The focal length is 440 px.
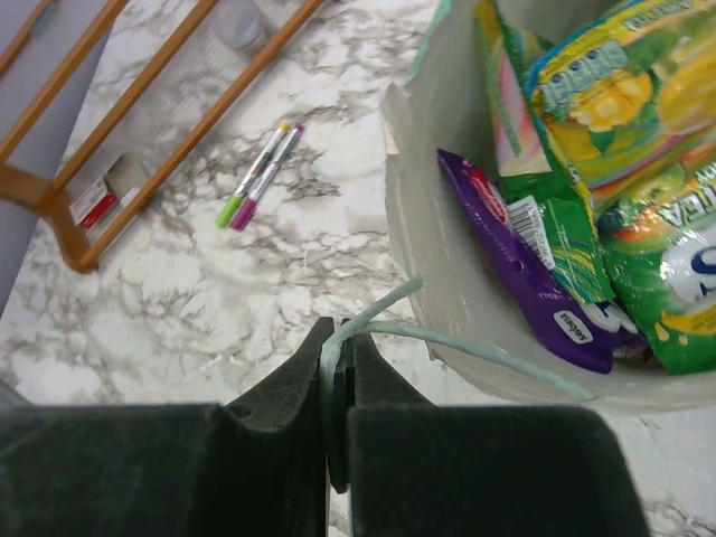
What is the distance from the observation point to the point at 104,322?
0.579 m

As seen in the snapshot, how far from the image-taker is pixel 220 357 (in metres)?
0.479

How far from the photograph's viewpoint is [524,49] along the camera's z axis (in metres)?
0.211

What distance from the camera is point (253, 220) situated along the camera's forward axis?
0.501 meters

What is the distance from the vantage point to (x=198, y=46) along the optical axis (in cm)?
61.3

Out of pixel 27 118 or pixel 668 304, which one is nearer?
pixel 668 304

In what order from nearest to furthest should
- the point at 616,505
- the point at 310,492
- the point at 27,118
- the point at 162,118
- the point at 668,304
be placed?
the point at 616,505
the point at 310,492
the point at 668,304
the point at 27,118
the point at 162,118

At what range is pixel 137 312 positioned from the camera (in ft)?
1.819

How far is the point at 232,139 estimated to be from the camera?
0.544 metres

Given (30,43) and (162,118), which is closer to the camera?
(30,43)

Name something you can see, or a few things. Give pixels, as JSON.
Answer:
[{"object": "boxy pale-green printed paper bag", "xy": [420, 257]}]

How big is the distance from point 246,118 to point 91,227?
279 millimetres

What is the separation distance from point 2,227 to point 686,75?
0.876 metres

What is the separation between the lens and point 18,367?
0.645 metres

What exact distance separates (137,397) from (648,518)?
0.514 meters

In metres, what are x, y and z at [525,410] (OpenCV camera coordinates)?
(0.013, 0.011, 0.035)

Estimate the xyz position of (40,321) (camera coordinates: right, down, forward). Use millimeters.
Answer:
(-473, 76, 644)

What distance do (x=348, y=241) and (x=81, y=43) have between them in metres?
0.336
